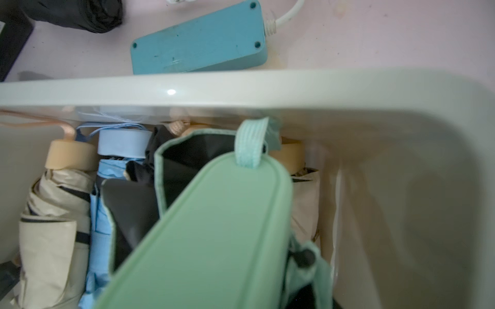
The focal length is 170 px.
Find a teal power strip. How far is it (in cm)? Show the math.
Position in the image: (198, 39)
Opposite edges: (133, 41), (275, 33)
Apparent size = √((275 − 133)² + (41 − 33)²) = 142 px
True size ≈ 16.7 cm
Depth = focal length × true size ÷ apparent size = 170 × 16.7 ÷ 142 = 20.0 cm
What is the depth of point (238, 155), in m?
0.070
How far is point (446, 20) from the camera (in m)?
0.158
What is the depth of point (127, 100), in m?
0.073
